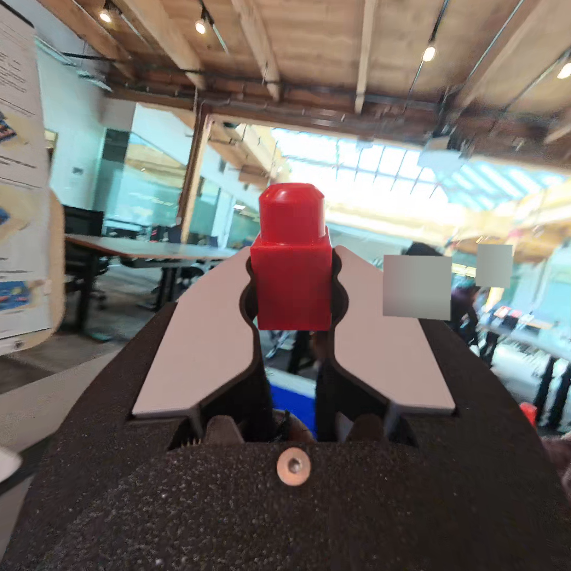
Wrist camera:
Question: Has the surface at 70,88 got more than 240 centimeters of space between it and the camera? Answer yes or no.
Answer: Yes

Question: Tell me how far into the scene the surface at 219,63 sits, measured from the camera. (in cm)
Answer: Roughly 399.4 centimeters

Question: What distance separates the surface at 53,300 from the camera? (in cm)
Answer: Roughly 43.3 centimeters

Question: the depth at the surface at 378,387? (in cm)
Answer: Roughly 6.8 centimeters

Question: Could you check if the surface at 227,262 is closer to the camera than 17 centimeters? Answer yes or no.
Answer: Yes

